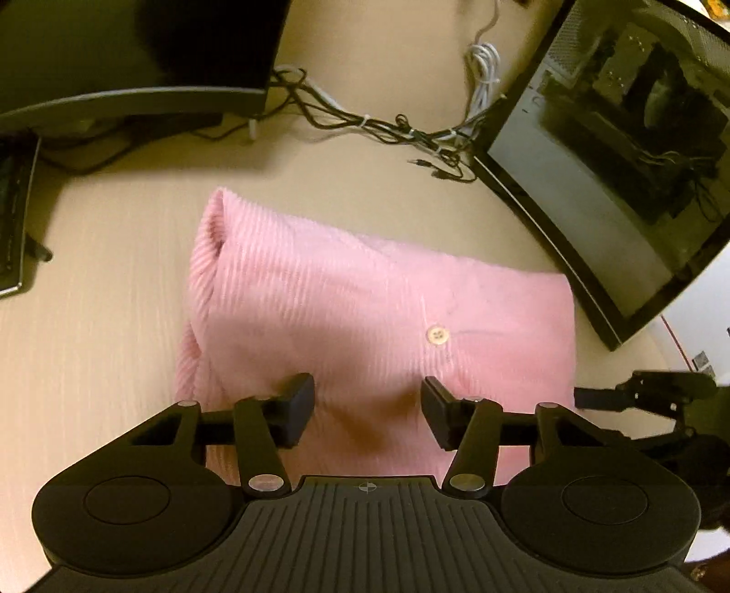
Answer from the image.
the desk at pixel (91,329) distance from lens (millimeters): 167
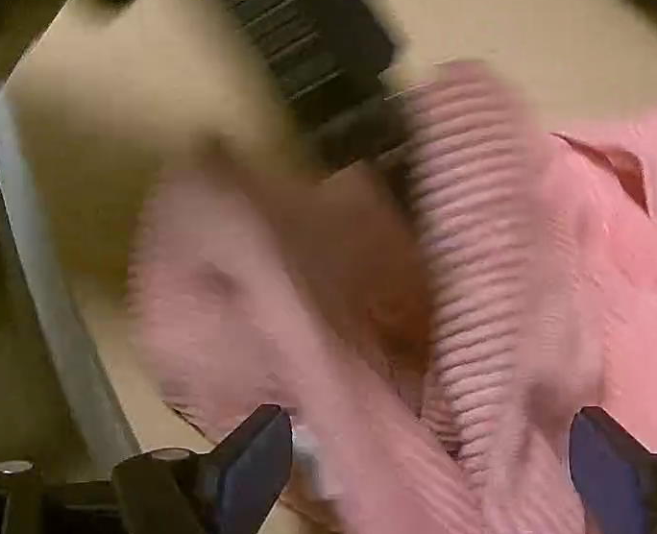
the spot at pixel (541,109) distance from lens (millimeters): 356
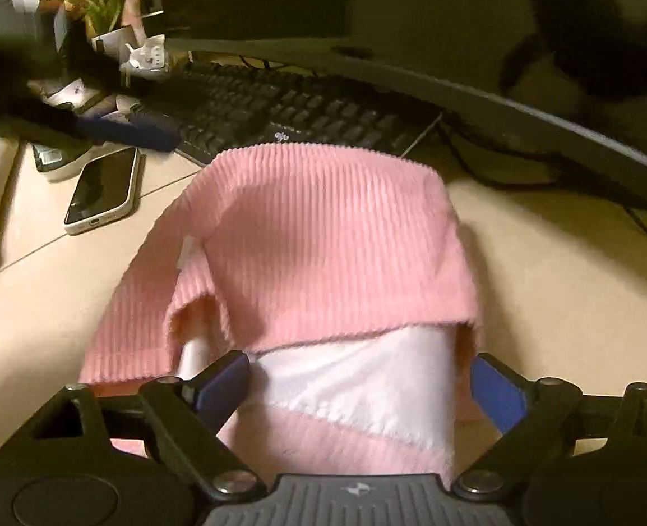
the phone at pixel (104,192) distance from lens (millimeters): 394
